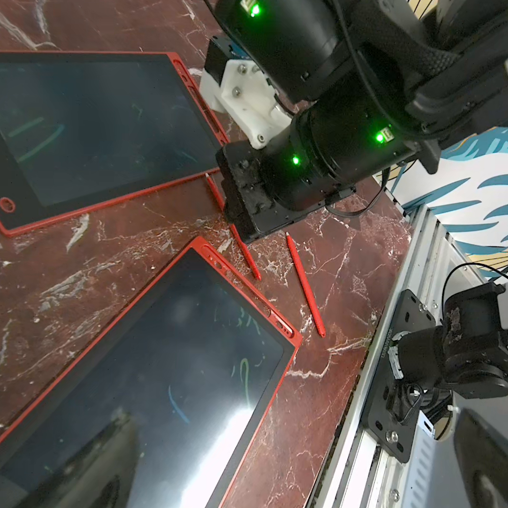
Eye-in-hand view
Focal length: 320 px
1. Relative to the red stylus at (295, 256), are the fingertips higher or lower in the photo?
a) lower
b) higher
a
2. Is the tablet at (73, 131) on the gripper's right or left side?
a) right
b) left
b
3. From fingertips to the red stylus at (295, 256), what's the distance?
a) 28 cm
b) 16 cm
a
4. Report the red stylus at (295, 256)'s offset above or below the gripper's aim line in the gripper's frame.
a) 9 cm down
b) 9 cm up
a
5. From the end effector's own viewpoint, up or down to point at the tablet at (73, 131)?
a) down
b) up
b
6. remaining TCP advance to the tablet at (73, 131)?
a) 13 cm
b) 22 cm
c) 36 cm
b
